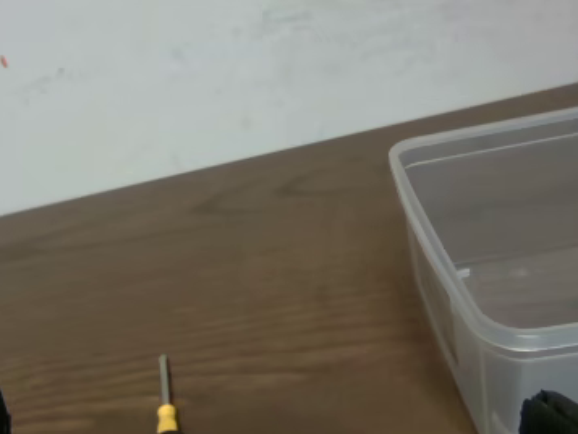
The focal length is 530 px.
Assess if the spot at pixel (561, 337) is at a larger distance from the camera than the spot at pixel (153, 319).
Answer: no
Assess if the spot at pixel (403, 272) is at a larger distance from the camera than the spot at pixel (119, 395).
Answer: yes
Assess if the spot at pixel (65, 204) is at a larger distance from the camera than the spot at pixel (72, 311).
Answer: yes
